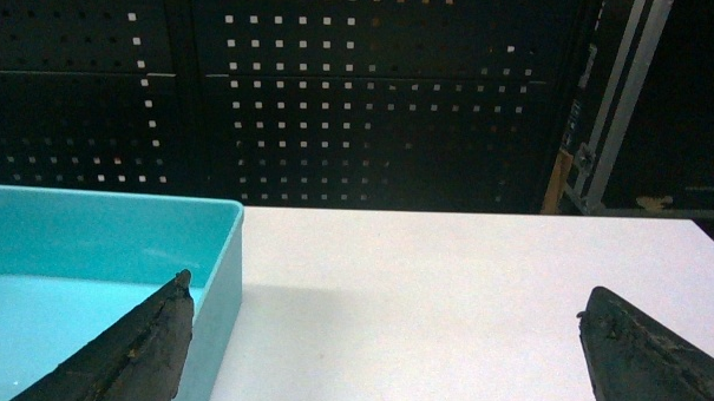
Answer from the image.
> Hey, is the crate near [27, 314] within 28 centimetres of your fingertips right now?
No.
